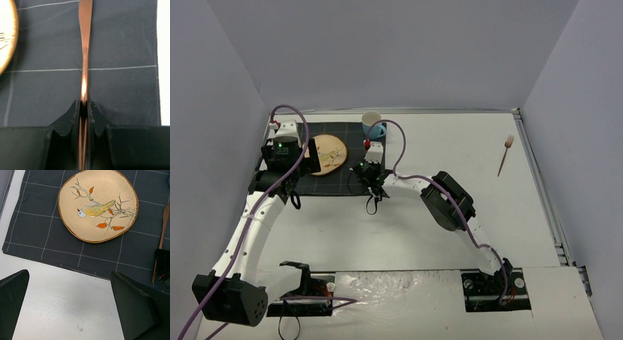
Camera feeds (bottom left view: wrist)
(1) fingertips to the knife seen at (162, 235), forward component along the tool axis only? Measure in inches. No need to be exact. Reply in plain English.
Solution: In the gripper's forward direction, the gap from the tips to the knife seen at (162, 235) measures 7 in.
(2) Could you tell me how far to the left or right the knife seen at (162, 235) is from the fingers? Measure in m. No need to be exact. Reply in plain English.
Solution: The left/right displacement of the knife seen at (162, 235) relative to the tool tip is 0.23 m to the right.
